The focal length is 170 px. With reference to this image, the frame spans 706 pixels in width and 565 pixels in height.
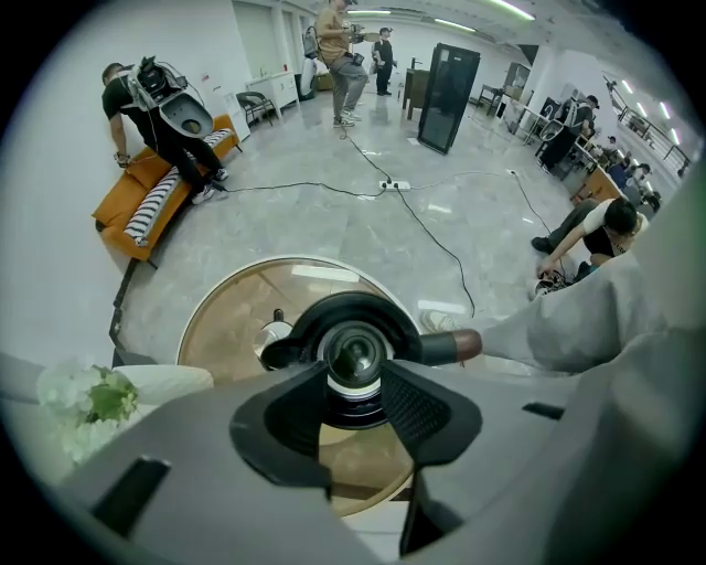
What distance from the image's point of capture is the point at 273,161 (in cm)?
143.6

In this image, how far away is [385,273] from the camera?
89.7cm

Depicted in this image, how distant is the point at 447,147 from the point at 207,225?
7.947 ft

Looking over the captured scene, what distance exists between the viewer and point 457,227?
101.6 centimetres

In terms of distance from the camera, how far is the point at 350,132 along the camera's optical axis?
1661mm

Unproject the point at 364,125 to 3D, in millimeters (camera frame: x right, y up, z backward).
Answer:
(127, 2121, -1781)

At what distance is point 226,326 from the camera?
35.6 centimetres

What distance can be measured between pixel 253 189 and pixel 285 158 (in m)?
0.537

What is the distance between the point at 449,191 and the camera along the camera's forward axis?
117.0 cm

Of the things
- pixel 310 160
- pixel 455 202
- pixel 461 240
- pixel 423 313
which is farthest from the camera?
pixel 310 160

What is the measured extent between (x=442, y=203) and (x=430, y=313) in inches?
33.77

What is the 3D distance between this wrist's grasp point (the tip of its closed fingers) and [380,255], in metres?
0.864

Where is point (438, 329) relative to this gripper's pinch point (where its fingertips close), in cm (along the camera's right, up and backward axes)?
(41.3, -19.2, -66.7)

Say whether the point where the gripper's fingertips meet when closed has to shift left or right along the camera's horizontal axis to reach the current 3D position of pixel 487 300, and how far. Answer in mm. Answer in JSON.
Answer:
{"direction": "right", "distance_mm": 752}

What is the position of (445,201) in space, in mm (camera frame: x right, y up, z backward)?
(688, 611, -1121)

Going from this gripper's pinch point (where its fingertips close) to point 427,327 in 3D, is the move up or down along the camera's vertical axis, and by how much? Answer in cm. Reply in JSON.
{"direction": "down", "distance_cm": 17.7}

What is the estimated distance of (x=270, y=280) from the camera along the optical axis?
390 millimetres

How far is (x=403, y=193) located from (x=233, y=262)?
1289 millimetres

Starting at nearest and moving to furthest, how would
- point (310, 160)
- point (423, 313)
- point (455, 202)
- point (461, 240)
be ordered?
point (423, 313)
point (461, 240)
point (455, 202)
point (310, 160)

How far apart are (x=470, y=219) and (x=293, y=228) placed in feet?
4.123

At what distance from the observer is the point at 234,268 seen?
927 mm

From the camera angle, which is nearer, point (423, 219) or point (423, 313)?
point (423, 313)

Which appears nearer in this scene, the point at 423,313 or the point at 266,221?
the point at 423,313

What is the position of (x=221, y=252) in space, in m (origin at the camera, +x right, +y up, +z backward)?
(-0.941, 0.203, -0.982)

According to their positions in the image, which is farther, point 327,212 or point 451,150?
point 451,150

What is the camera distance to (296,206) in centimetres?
111.8

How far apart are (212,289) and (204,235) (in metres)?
1.168
